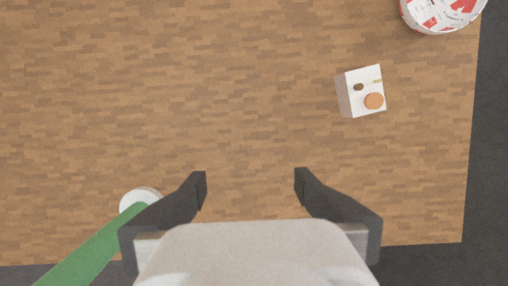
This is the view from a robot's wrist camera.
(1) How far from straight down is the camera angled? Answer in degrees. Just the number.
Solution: 9
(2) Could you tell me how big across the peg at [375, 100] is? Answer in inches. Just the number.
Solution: 1.1
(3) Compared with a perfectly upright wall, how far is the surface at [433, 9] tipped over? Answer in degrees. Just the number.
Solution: 90
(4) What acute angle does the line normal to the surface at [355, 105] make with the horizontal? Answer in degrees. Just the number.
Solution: 89
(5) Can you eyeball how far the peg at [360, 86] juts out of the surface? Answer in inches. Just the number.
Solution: 0.4
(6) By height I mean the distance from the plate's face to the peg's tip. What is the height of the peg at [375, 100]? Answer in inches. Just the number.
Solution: 0.4
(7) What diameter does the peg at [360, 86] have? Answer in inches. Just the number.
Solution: 0.5
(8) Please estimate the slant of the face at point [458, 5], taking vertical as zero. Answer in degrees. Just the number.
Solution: 43
